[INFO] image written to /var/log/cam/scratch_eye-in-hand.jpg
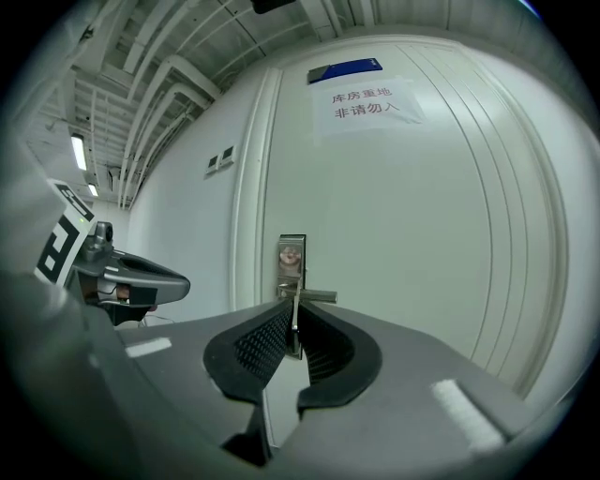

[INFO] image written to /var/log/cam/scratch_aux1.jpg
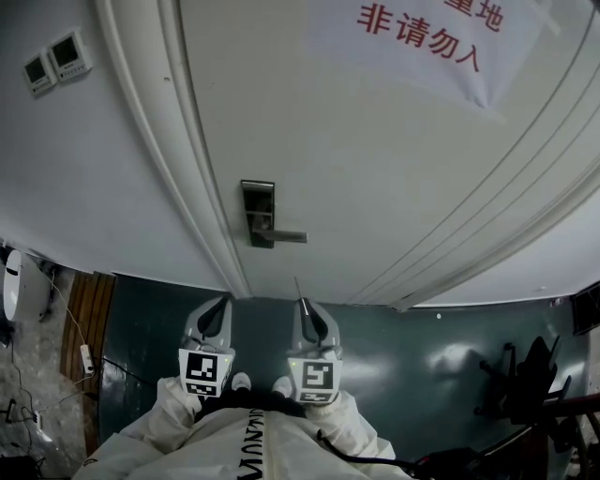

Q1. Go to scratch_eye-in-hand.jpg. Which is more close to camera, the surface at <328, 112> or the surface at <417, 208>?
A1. the surface at <417, 208>

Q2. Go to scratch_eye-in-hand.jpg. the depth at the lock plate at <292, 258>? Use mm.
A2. about 322 millimeters

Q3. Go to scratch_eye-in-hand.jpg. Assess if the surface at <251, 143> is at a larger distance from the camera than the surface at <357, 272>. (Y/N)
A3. Y

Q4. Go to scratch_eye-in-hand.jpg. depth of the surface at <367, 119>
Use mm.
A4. about 276 millimeters

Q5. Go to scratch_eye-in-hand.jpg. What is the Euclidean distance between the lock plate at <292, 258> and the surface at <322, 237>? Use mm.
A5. about 83 millimeters

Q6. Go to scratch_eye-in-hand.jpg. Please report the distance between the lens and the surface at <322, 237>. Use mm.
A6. about 304 millimeters

